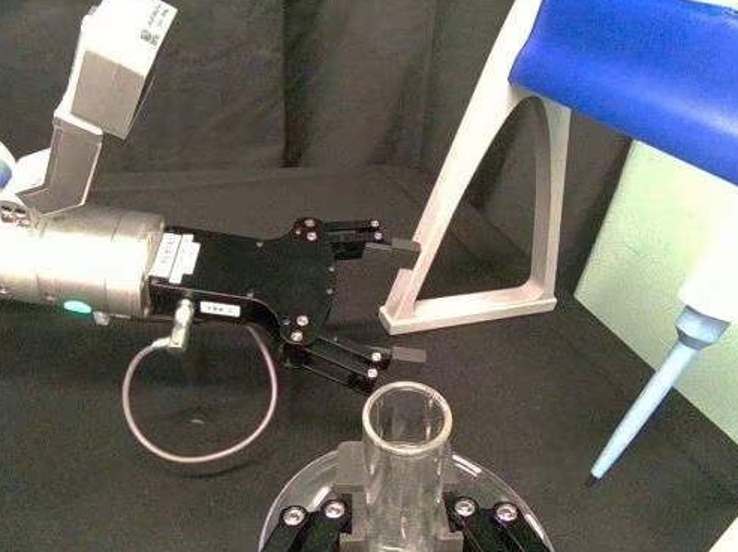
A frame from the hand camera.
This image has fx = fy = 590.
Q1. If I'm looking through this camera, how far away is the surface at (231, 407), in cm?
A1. approximately 39.1cm

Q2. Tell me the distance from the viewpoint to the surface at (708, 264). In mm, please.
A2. approximately 238mm

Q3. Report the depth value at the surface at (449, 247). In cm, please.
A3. approximately 62.7cm

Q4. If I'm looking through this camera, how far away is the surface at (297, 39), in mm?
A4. approximately 693mm

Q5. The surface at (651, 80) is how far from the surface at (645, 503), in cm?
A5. approximately 25.4cm

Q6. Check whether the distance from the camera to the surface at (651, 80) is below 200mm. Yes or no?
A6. no

